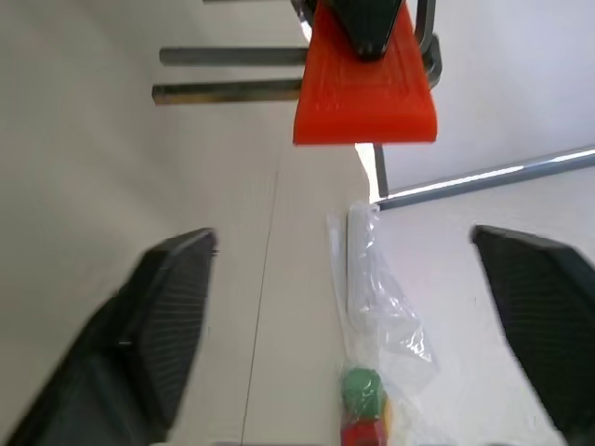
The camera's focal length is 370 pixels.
**Question:** Roughly how far is pixel column 542, row 307 from pixel column 555, row 389 in the actual scene? In millimetres, please. Leave out the unit.
**Answer:** 15

**Question:** Pixel column 164, row 426 to pixel column 169, row 377, how far? In millimetres, please. Leave out the unit.
**Answer:** 9

**Question:** Taking 2000 millimeters as the threshold, is pixel column 555, row 192 beyond it from the camera?
**Answer:** no

